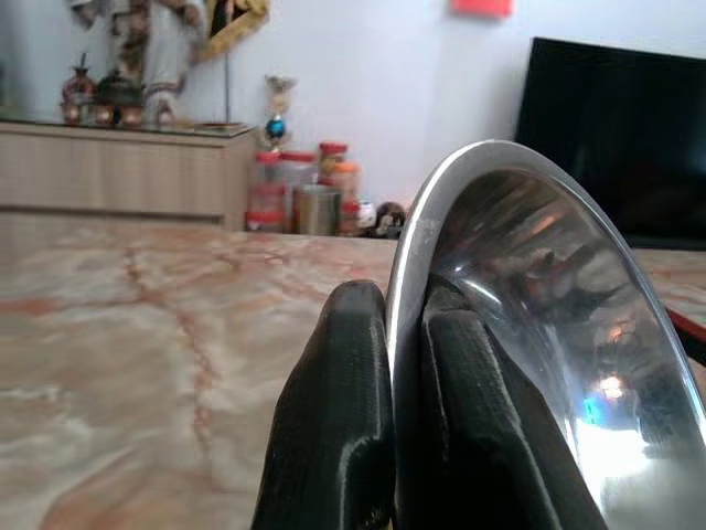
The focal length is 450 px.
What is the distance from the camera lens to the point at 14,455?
0.30 metres

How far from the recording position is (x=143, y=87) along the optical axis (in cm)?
115.2

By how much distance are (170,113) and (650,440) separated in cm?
122.8

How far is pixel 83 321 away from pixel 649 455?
0.52m

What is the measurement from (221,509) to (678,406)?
0.25 metres

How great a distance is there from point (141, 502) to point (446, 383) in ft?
0.94

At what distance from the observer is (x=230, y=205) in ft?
3.33

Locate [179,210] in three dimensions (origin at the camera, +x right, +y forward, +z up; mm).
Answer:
(-386, 962, 117)

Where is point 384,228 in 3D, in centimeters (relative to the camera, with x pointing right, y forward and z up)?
(8.8, 147.4, 12.1)

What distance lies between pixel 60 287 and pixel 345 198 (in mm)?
931

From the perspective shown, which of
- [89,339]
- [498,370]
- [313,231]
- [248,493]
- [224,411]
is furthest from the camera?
[313,231]

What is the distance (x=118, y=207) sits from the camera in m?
0.95

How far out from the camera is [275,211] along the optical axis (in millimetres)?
1237

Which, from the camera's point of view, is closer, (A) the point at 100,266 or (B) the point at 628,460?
(B) the point at 628,460

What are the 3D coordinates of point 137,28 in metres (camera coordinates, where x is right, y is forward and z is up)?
(-0.551, 1.106, 0.591)

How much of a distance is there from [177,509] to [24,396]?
0.18 metres

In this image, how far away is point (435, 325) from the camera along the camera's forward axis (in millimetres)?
76

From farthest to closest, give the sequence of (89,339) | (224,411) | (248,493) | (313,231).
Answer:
(313,231), (89,339), (224,411), (248,493)

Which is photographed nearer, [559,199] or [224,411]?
[559,199]

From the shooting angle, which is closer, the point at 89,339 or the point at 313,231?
the point at 89,339

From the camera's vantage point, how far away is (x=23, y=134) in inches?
34.68

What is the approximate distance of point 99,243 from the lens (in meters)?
0.74

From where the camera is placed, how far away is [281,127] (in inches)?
57.11
